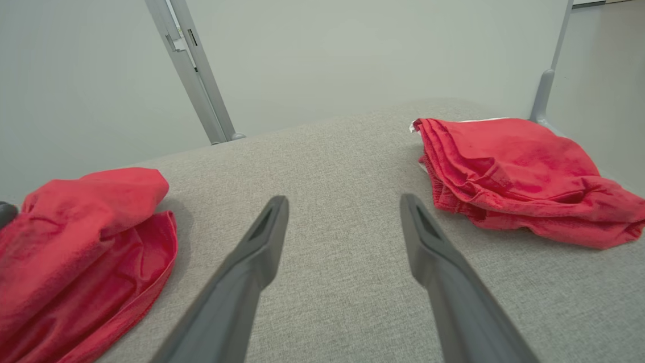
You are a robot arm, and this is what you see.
Input: So which is further, point 179,193 or point 467,181? Return JSON.
Output: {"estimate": "point 179,193"}
Input: In this picture, how far from the camera is point 377,292 in m? Return JSON.
Output: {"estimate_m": 0.196}
Input: Find out if point 314,40 is farther than 1m from the camera
Return JSON.
Output: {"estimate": false}
